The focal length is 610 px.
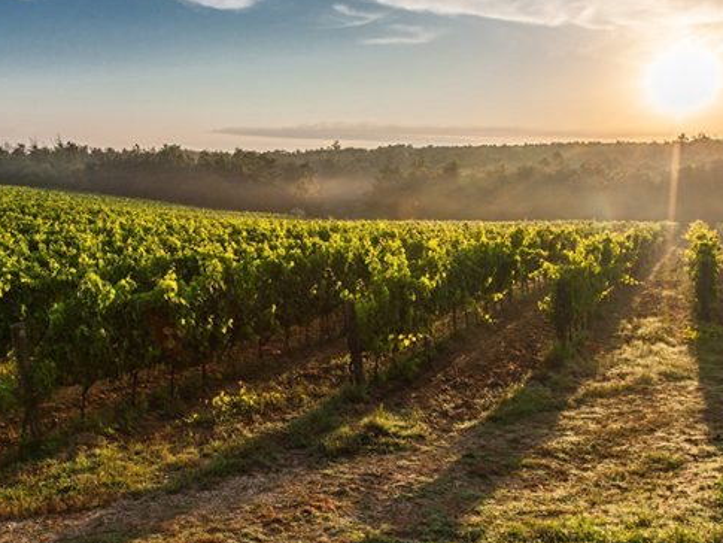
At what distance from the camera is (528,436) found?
35.3 ft

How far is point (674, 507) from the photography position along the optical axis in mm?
7731

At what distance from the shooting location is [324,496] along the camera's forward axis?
829 cm

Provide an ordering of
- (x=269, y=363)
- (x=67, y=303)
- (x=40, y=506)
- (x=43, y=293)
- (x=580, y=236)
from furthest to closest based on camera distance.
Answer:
(x=580, y=236), (x=269, y=363), (x=43, y=293), (x=67, y=303), (x=40, y=506)

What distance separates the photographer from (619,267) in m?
25.7

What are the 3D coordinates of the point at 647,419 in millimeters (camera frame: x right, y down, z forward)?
(5012, 2617, 11381)

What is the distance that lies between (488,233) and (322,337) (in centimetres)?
1391

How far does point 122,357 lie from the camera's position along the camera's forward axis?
11100mm

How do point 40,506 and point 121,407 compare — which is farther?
point 121,407

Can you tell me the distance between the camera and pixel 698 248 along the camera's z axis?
875 inches

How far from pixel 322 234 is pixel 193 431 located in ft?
64.7

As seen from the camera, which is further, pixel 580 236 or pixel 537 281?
pixel 580 236

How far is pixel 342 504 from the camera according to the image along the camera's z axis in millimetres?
8015

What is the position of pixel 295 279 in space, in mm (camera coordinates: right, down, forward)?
(-1761, 219, 16115)

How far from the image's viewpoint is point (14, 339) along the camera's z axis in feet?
31.6

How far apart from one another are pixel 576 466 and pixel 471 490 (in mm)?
1840

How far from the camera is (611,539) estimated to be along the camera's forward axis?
6.86 m

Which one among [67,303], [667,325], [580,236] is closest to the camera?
[67,303]

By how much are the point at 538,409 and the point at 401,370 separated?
10.6 feet

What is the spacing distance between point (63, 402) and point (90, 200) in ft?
166

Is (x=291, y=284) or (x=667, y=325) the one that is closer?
(x=291, y=284)

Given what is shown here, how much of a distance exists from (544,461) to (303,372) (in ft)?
20.8

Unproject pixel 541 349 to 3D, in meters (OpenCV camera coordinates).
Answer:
(4.80, 2.10, 17.03)
